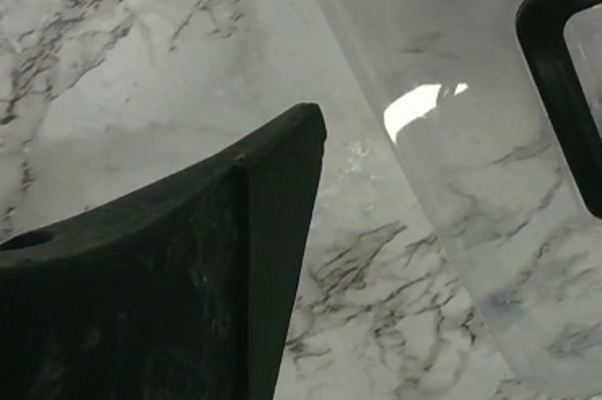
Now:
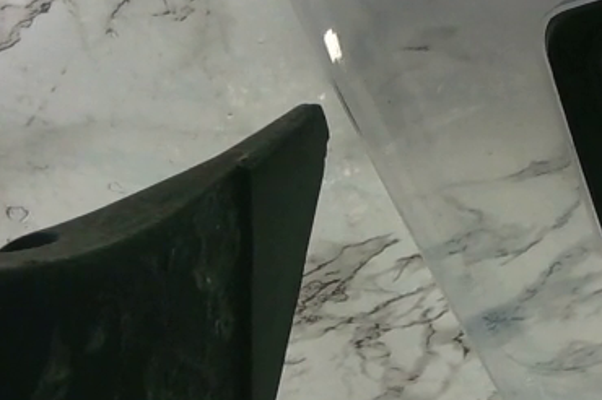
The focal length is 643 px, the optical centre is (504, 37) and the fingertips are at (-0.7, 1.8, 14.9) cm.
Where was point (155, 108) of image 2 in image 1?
[205, 112]
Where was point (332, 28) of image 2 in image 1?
[353, 33]
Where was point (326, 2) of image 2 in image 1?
[346, 12]
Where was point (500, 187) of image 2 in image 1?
[489, 173]
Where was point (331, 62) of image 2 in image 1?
[354, 62]
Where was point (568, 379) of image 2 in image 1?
[569, 364]
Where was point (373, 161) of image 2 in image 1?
[383, 152]
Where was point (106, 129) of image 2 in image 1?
[166, 133]
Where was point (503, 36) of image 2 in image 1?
[479, 35]
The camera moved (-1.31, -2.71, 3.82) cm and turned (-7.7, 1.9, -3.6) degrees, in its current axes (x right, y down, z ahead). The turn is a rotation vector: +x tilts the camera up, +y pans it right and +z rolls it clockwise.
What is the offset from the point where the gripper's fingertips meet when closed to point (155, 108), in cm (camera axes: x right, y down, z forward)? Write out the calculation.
In image 1: (205, 112)
Lens distortion: small
Without the rotation = (205, 112) rotated by (7.7, -1.9, 3.6) degrees = (179, 6)
Parallax in y = 6 - 108 = -102 px
Pixels from centre = 6 - 37 = -31 px
Depth = (focal length × move down - pixels from centre × move ahead) / parallax = (643 × (-2.71) - (-31) × 3.82) / (-102) = (-1742.53 - (-118.42)) / (-102) = -1624.11 / (-102) = 15.9 cm
Right of the camera = (x - centre x) × depth / focal length = (155 - 504) × 15.9 / 643 = -8.6 cm
Down from the camera = (y - centre y) × depth / focal length = (108 - 37) × 15.9 / 643 = 1.8 cm
From the fingertips = (right, down, depth) - fingertips = (-8.6, 1.8, 15.9) - (-0.7, 1.8, 14.9) = (-7.9, 0.0, 1.0) cm
Between the fingers? no
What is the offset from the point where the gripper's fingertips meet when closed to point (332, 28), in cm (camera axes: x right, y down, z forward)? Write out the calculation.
In image 1: (353, 33)
Lens distortion: small
Without the rotation = (353, 33) rotated by (7.7, -1.9, 3.6) degrees = (332, -65)
Parallax in y = -65 - 28 = -93 px
Pixels from centre = -65 - 37 = -102 px
Depth = (focal length × move down - pixels from centre × move ahead) / parallax = (643 × (-2.71) - (-102) × 3.82) / (-93) = (-1742.53 - (-389.64)) / (-93) = -1352.89 / (-93) = 14.5 cm
Right of the camera = (x - centre x) × depth / focal length = (332 - 504) × 14.5 / 643 = -3.9 cm
Down from the camera = (y - centre y) × depth / focal length = (28 - 37) × 14.5 / 643 = -0.2 cm
From the fingertips = (right, down, depth) - fingertips = (-3.9, -0.2, 14.5) - (-0.7, 1.8, 14.9) = (-3.2, -2.0, -0.4) cm
Between the fingers? maybe
